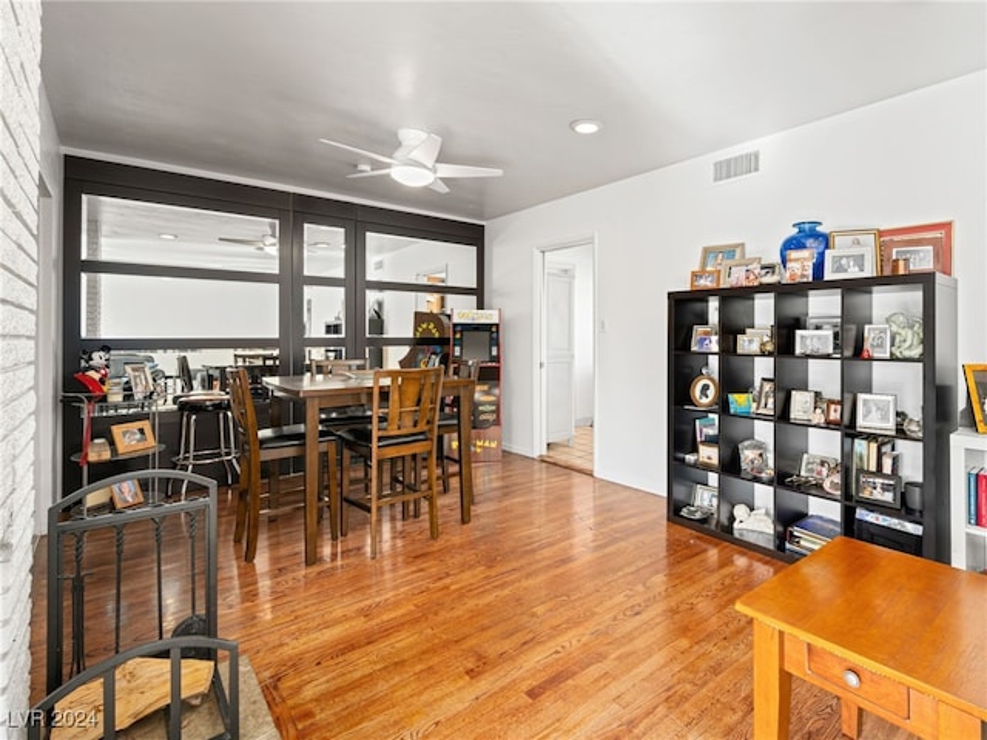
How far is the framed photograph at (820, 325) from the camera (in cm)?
288.9
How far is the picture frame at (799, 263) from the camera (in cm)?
280.5
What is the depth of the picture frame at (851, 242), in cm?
271.9
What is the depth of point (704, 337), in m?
3.324
